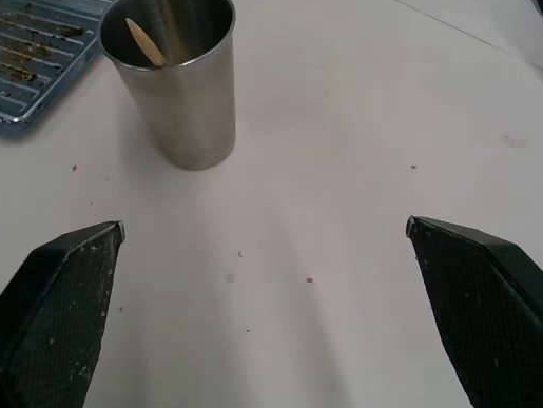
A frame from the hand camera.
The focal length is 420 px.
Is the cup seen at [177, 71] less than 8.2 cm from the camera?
No.
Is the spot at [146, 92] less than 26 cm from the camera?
Yes.
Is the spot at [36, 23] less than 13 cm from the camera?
No.
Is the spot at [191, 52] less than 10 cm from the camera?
No.
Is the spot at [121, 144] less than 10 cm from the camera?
No.
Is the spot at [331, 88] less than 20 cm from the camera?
No.
